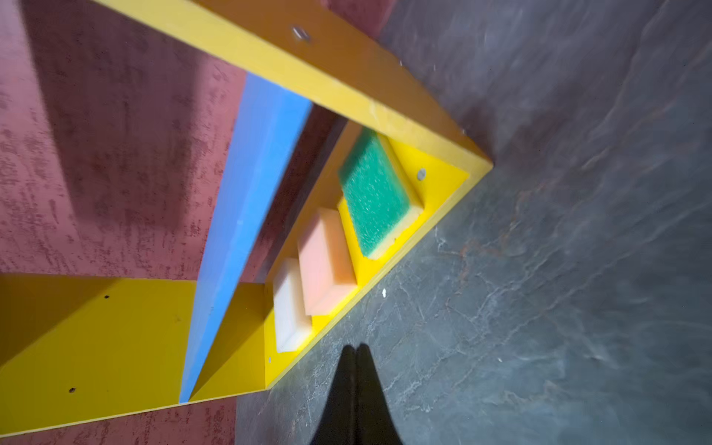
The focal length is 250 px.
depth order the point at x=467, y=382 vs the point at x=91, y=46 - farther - the point at x=91, y=46
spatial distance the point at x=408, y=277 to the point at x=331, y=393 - 0.167 m
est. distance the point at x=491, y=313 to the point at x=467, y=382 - 0.047 m
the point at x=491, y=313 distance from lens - 0.162 m
